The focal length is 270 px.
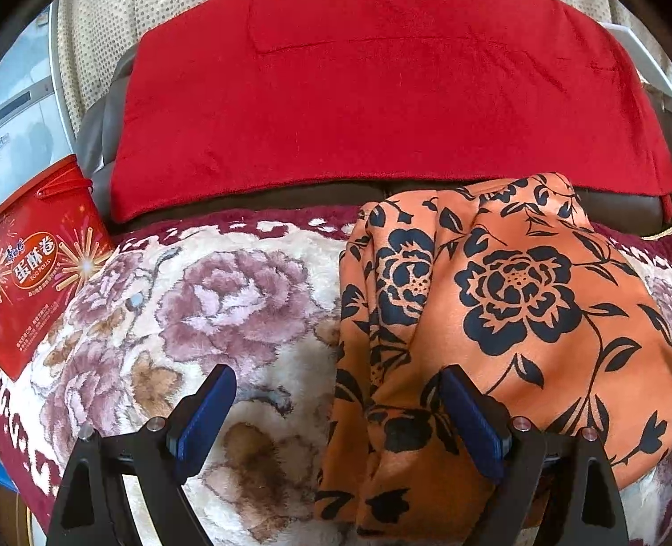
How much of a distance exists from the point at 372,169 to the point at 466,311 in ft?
0.88

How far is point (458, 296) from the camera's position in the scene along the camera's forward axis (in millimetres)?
131

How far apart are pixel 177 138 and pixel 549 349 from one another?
0.53 metres

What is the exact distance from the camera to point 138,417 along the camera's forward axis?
0.13m

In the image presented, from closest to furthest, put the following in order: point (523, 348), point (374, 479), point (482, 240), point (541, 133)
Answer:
point (374, 479)
point (523, 348)
point (482, 240)
point (541, 133)

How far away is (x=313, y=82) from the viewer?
0.33m

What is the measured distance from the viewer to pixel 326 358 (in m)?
0.18

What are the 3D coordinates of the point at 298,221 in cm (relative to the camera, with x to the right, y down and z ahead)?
(-4.4, -6.1, 31.3)

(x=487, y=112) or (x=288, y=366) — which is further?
(x=487, y=112)

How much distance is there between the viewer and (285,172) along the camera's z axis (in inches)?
14.03

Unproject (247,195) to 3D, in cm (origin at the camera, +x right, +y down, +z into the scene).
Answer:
(-12.7, -11.5, 37.2)

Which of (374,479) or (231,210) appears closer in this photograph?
(374,479)

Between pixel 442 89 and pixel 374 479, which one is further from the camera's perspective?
pixel 442 89

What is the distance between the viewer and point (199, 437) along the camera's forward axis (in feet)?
0.22

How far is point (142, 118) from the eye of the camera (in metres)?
0.38

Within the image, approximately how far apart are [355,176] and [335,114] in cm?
9.9

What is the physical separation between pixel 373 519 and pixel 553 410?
0.08m

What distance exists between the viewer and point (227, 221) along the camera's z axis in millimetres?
329

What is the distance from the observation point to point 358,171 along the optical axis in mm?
344

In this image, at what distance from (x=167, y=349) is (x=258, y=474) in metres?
0.11

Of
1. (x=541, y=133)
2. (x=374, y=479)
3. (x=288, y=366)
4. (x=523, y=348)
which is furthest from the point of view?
(x=541, y=133)

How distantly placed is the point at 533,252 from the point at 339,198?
0.881 ft

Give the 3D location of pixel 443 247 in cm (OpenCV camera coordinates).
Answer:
(6.7, -1.7, 16.0)
